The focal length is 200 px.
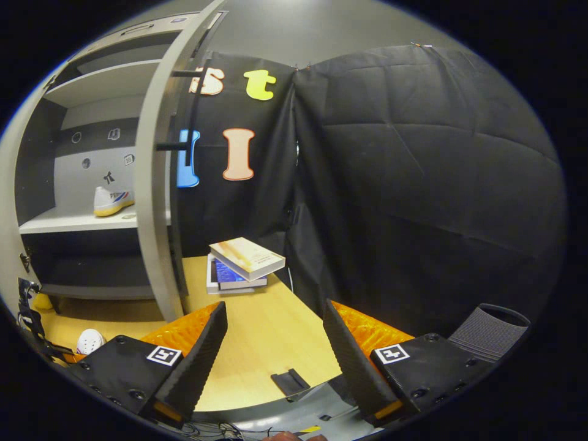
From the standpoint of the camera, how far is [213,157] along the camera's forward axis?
0.783 metres

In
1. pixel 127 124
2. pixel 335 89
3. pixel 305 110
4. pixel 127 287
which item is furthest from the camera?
pixel 305 110

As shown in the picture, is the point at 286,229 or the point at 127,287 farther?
the point at 286,229

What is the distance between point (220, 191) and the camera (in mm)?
849

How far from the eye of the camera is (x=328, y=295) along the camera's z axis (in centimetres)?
91.1

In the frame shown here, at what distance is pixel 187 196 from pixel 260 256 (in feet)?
1.437

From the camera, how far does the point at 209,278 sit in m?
0.585

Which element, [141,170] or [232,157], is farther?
[232,157]

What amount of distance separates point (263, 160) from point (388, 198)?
646 mm

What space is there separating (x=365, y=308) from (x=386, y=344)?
2.603 ft

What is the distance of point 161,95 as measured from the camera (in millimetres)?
92

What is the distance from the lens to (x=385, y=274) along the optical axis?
2.176 ft

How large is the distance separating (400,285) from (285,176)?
2.619ft

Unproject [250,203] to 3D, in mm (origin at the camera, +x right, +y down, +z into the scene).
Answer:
(-218, -98, 970)

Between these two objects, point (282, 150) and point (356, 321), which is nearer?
point (356, 321)

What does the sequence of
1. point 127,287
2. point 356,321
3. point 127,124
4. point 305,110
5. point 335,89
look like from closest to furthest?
point 356,321
point 127,287
point 127,124
point 335,89
point 305,110

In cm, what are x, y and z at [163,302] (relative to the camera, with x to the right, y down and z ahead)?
(-12.9, 9.4, 14.7)

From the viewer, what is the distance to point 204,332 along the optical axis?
88 millimetres

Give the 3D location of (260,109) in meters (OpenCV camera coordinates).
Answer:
(-0.159, -0.668, 0.871)

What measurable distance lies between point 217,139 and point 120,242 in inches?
25.26

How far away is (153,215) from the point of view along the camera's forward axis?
0.413 ft

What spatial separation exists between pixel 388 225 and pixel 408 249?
12.3 centimetres

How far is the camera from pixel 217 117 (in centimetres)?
74.1
